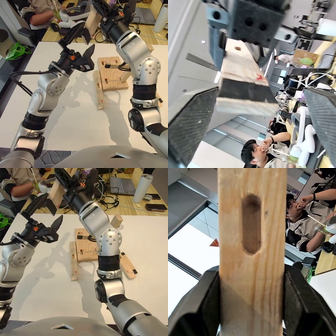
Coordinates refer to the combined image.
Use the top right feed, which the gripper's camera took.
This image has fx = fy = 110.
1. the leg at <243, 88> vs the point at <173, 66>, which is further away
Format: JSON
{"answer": "point at <173, 66>"}
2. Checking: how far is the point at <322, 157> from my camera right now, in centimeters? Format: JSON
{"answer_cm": 43.6}
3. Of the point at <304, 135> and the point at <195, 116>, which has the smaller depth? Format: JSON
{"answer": "point at <195, 116>"}
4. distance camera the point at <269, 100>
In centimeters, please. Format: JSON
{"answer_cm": 8.1}
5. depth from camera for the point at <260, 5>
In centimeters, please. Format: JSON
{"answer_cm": 7.7}
